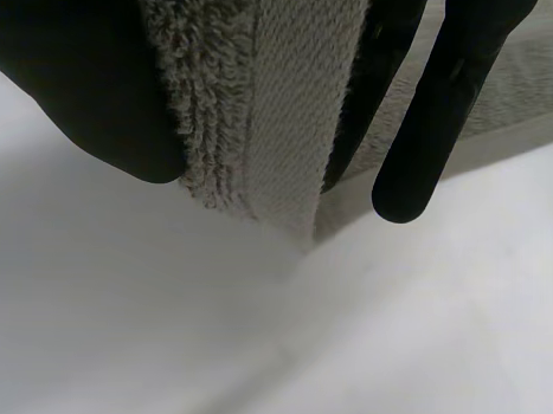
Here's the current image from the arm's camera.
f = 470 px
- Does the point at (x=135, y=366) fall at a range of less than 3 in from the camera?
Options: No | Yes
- No
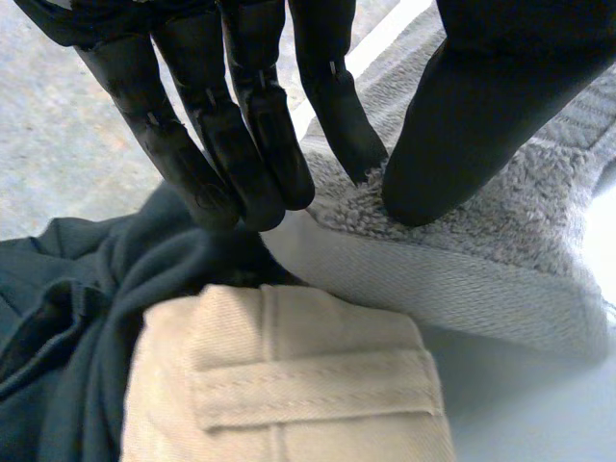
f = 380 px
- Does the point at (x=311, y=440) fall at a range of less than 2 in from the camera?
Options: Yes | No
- No
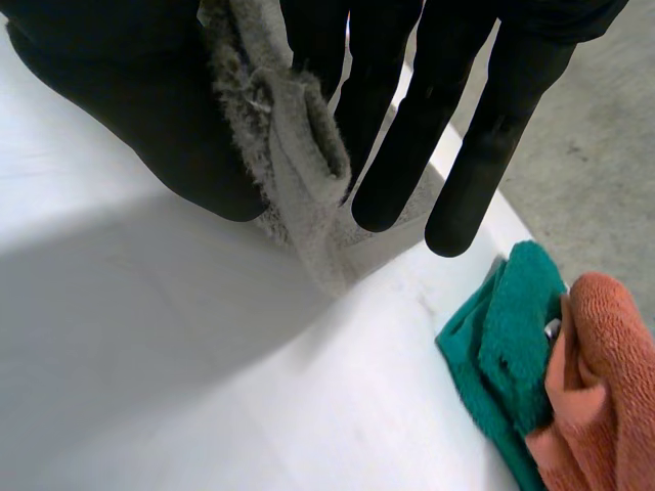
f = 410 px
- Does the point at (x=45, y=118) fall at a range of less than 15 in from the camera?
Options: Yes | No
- Yes
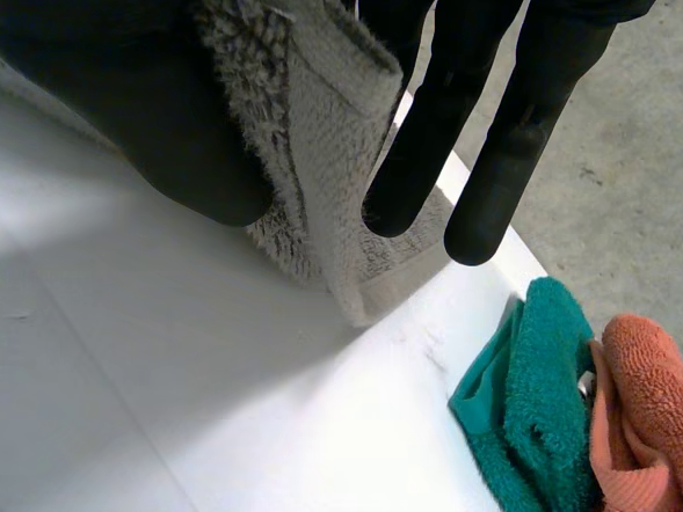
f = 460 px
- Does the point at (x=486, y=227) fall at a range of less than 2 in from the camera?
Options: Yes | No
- No
